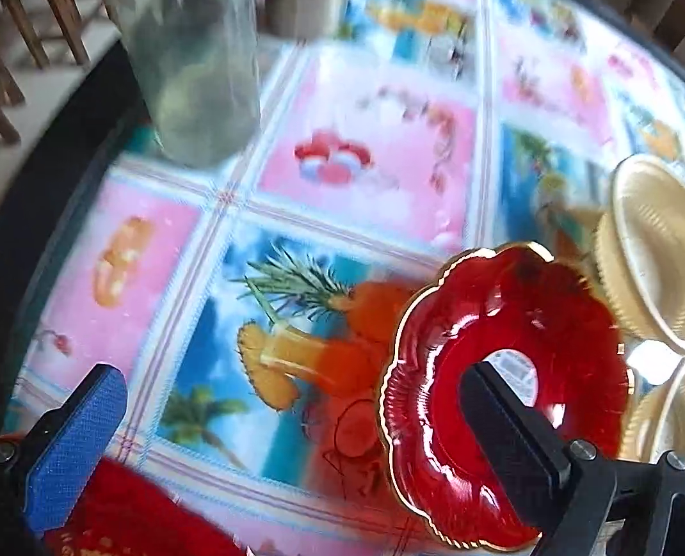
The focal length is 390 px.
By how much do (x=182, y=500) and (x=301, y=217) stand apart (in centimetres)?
16.0

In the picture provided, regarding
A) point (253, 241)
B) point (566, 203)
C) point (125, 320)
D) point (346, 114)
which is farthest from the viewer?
point (566, 203)

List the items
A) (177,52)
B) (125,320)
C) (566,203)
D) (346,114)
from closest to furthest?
(177,52), (125,320), (346,114), (566,203)

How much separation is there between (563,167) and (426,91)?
0.13 meters

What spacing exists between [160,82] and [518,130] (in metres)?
0.27

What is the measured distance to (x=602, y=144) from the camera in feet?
1.03

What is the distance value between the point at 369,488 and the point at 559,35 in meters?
0.53

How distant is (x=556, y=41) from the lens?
1.216 feet

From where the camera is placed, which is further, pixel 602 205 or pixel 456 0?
pixel 456 0

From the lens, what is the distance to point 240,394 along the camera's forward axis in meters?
0.18

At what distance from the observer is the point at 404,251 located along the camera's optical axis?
0.22 m

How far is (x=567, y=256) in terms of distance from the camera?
0.831 feet

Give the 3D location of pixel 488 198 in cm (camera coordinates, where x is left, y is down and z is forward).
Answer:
(-10.0, -5.2, 25.1)

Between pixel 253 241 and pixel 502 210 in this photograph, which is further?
pixel 502 210

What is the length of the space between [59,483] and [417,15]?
405mm

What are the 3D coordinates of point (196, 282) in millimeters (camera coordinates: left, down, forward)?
(73, 3, 188)

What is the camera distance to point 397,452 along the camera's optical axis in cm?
16.4

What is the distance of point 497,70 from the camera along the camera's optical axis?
30.6cm

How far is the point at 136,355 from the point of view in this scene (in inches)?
6.66

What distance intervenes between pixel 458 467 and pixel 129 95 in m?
0.29

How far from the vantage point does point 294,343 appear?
0.628 ft

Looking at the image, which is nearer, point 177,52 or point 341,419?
point 177,52

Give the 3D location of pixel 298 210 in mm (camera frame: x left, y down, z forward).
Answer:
(24, -37, 214)
